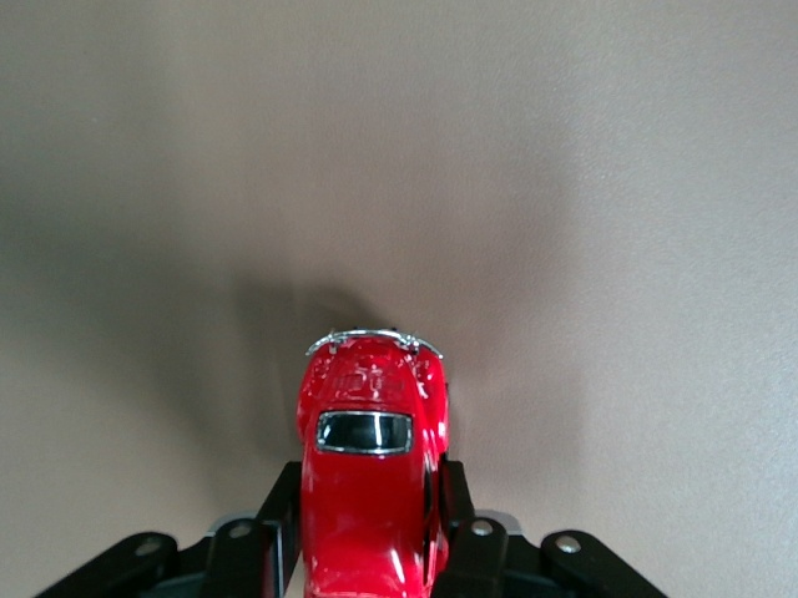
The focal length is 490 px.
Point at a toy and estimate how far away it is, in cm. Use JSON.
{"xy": [368, 424], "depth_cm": 12.3}
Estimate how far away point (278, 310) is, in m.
0.160
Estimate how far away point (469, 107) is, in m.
0.136
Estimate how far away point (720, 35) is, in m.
0.122
